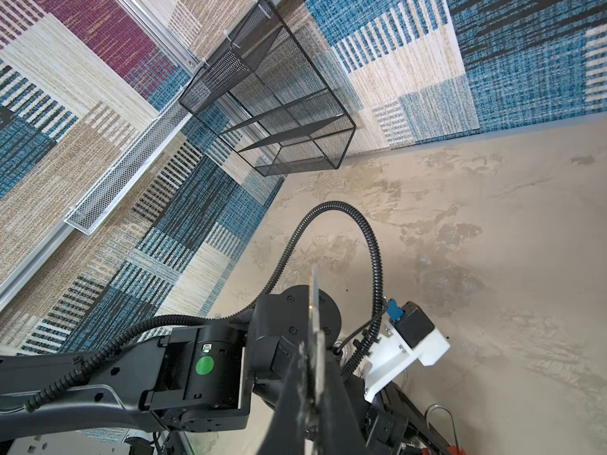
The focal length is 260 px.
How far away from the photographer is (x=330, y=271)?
0.535m

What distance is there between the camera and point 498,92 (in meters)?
0.425

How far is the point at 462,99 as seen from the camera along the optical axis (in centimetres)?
46.4

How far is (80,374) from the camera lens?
21.2 centimetres

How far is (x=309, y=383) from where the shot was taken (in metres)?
0.081

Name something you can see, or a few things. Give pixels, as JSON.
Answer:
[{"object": "key", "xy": [316, 311]}]

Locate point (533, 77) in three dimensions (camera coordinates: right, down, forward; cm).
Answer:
(35.9, -22.0, 38.4)

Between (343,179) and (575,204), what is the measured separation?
449 millimetres

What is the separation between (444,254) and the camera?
39.5 cm

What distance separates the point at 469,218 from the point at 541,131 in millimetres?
175

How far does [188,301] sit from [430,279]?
702 mm

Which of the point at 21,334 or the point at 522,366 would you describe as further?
the point at 21,334

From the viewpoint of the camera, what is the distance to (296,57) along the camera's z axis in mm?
569

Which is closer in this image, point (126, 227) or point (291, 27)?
point (291, 27)

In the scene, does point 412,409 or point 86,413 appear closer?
point 86,413

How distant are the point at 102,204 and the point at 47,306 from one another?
25.1 cm

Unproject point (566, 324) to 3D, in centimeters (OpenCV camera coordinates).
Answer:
(28.5, 9.8, 26.8)

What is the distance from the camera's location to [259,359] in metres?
0.204
